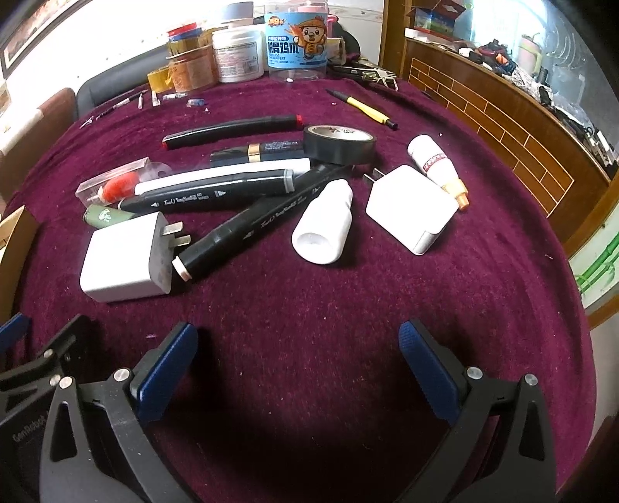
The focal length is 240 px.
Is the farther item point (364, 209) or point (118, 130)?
point (118, 130)

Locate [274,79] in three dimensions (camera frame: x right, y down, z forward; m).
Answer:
(-0.038, -0.295, 0.324)

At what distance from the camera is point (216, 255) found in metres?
0.13

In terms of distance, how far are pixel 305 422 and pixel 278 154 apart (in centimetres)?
17.4

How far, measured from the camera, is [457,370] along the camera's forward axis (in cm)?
6.3

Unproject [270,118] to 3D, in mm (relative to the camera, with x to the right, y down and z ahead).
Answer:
(-26, -134, 209)

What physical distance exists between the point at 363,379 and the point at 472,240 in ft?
0.42

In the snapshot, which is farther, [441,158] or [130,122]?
[130,122]

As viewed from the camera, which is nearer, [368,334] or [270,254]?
[368,334]

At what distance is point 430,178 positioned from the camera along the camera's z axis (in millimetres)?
167

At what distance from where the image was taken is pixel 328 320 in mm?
117

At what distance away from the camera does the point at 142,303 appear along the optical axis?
121mm

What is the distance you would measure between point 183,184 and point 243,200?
0.148 ft

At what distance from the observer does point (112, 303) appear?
12.0 cm

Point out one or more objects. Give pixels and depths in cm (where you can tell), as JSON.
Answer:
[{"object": "wooden counter", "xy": [503, 116]}, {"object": "white charger", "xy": [124, 263], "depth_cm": 10.7}, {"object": "yellow pen", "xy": [364, 108], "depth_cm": 24.0}, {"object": "white bottle", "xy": [325, 228], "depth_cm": 12.1}]

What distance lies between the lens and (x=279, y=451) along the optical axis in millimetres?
81

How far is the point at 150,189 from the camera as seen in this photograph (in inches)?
6.26

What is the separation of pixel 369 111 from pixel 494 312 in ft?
0.80
